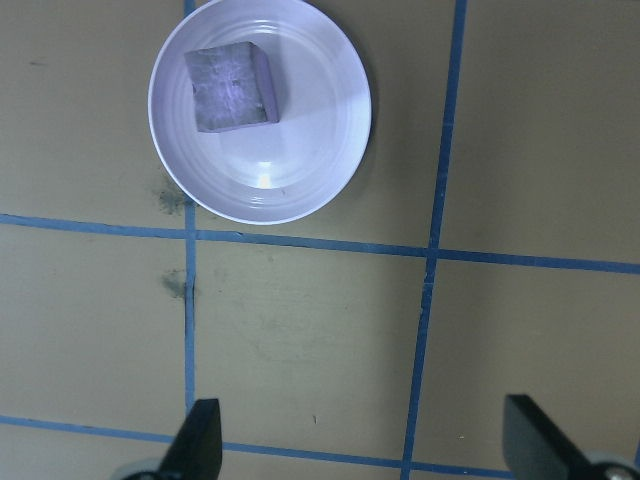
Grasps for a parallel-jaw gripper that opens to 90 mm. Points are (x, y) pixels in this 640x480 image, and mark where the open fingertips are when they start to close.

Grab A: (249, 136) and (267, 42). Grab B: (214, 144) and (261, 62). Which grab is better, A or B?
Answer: A

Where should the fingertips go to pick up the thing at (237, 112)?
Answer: [[191, 98], [280, 83]]

